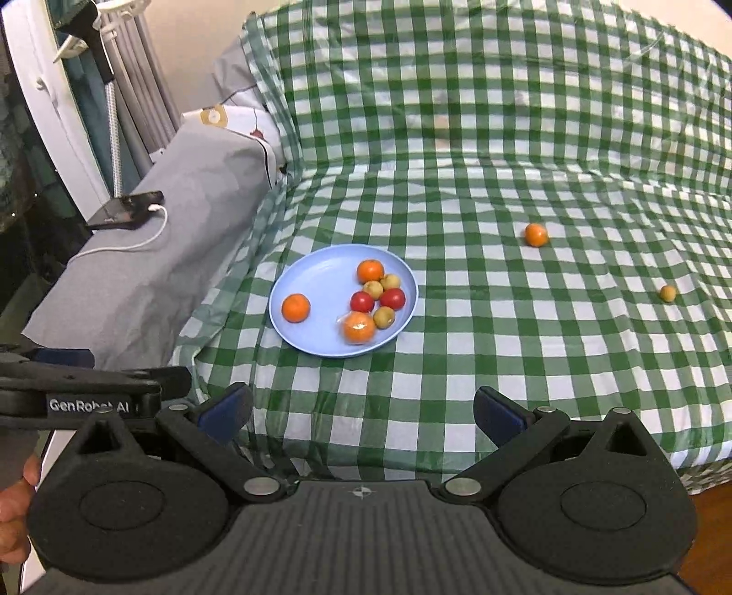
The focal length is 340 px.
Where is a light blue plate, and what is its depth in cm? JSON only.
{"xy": [320, 274], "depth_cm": 49.4}
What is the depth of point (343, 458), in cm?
33.4
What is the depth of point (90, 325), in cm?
30.7
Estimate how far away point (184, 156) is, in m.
0.512
